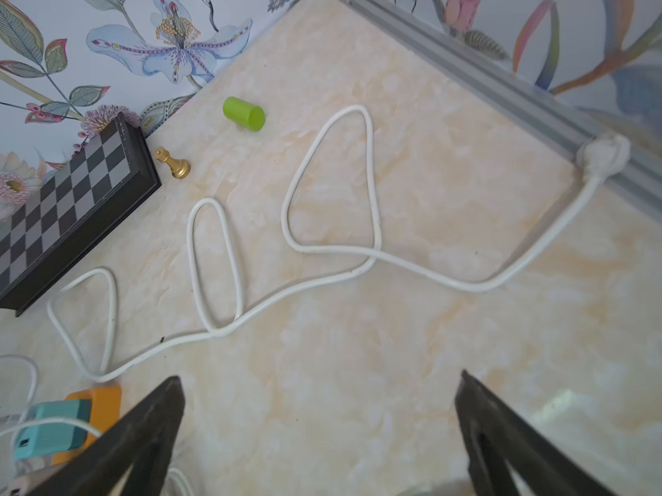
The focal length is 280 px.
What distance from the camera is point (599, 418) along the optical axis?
0.639 feet

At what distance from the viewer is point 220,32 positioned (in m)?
0.44

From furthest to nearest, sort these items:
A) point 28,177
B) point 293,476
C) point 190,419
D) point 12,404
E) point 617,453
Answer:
point 28,177 → point 12,404 → point 190,419 → point 293,476 → point 617,453

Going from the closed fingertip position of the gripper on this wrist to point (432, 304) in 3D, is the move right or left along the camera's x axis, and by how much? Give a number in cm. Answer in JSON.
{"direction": "right", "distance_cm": 9.1}

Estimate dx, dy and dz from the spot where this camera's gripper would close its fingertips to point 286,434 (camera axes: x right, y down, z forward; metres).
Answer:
(-0.036, 0.105, 0.150)

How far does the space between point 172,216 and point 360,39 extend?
347mm

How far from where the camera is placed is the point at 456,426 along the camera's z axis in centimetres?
21.5

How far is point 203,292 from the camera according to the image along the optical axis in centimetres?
32.0

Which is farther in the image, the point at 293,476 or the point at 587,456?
the point at 293,476

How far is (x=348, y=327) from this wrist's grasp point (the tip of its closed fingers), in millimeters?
165

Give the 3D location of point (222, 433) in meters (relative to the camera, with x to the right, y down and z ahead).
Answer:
(-0.103, 0.163, 0.263)

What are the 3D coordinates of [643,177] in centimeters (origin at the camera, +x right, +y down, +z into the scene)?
(25.0, -5.3, 23.2)

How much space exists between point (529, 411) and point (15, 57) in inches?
26.21

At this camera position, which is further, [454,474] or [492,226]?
[492,226]

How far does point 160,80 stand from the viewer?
1.450 ft

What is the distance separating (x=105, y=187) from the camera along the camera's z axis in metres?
0.39

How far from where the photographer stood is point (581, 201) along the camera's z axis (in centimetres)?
22.8

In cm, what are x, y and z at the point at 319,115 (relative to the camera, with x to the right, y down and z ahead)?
(-1.6, -16.1, 35.4)

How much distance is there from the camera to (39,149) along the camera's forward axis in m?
0.42

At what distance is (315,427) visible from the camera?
0.793 feet

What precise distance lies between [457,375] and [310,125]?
0.985 ft

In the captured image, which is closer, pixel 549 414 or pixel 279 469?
pixel 549 414

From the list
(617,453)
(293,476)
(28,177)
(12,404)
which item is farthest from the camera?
(28,177)

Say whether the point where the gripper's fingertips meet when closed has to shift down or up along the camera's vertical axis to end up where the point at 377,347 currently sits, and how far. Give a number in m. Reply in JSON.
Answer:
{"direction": "down", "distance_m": 0.033}

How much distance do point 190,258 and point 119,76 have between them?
31.4cm

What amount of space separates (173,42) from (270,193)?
307 mm

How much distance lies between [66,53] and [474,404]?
578 millimetres
